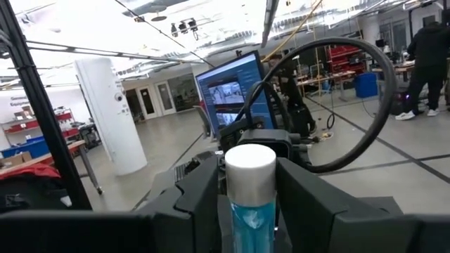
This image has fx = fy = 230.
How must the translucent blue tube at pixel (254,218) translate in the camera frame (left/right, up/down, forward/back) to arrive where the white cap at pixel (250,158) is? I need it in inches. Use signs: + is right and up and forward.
[-0.1, +1.1, -0.1]

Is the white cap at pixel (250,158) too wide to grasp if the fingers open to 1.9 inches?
no

